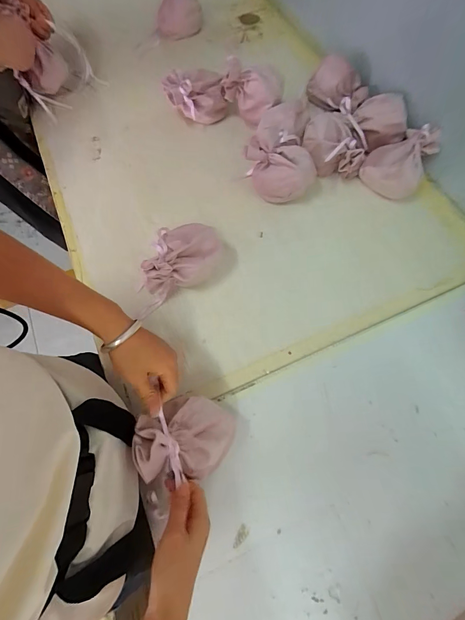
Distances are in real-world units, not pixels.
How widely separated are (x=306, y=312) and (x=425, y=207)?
307 millimetres

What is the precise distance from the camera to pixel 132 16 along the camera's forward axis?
1.014 m

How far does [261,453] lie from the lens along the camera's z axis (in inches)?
16.77

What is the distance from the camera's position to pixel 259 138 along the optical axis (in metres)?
0.522

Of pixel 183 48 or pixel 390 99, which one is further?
pixel 183 48

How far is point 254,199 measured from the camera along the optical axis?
22.56 inches

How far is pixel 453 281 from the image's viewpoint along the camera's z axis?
51.5 centimetres

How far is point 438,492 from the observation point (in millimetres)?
406

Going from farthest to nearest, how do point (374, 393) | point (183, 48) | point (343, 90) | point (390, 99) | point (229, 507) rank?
point (183, 48) → point (343, 90) → point (390, 99) → point (374, 393) → point (229, 507)

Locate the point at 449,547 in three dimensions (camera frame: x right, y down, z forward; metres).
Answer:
(0.273, 0.299, 0.383)

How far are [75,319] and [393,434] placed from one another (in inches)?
17.49

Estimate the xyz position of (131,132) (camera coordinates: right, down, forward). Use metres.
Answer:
(-0.217, -0.381, 0.653)

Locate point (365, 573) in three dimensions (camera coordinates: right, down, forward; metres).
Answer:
(0.164, 0.323, 0.374)

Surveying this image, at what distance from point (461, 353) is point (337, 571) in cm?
35.7

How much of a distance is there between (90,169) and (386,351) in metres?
0.654

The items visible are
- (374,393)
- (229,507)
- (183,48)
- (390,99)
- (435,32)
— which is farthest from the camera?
(435,32)

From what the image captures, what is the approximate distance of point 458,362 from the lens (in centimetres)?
47.1

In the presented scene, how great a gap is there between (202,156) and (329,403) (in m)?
0.546

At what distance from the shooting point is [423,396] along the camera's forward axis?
45.5cm

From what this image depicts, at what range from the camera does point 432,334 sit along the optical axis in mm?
487

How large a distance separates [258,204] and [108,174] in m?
0.318

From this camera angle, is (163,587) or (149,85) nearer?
(163,587)
